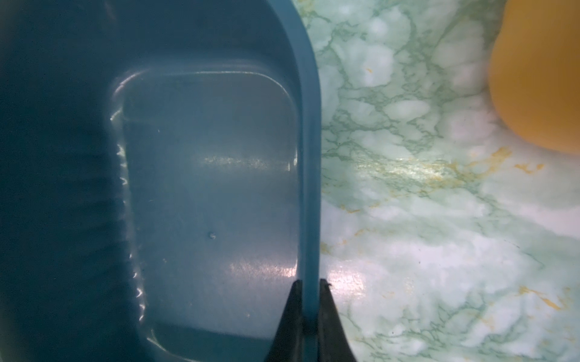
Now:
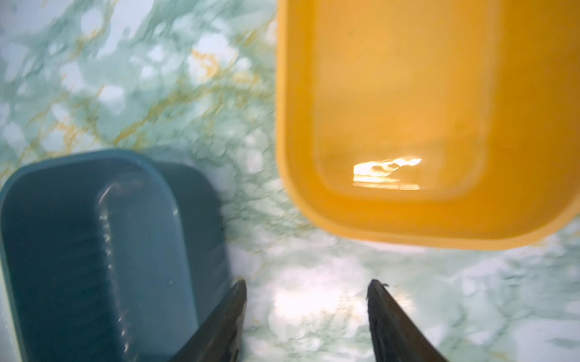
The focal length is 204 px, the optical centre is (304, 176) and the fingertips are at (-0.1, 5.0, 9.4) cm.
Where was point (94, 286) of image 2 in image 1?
[99, 224]
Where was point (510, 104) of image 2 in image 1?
out of view
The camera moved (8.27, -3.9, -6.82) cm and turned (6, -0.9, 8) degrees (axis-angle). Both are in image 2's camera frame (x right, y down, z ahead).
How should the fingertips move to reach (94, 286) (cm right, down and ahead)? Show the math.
Same point in image 1: (99, 224)
Lens distortion: small, but non-square pixels can throw off triangulation
Depth ≈ 20.8 cm
Right of the camera ≈ -21.7 cm
Down from the camera ≈ 10.5 cm
Offset = (right, down, depth) − fingertips = (-21.7, 10.5, 20.8) − (-0.1, 5.0, 9.4) = (-21.6, 5.5, 11.4) cm
Between the fingers? no
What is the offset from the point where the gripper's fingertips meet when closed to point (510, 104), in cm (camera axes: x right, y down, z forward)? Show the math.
Same point in image 1: out of view, so can't triangulate
Depth ≈ 14.5 cm
Right of the camera ≈ 14.6 cm
Down from the camera ≈ -4.8 cm
Offset = (right, down, depth) − fingertips = (14.6, -4.8, 14.5) − (-0.1, 5.0, 9.4) = (14.7, -9.8, 5.1) cm
Between the fingers? no
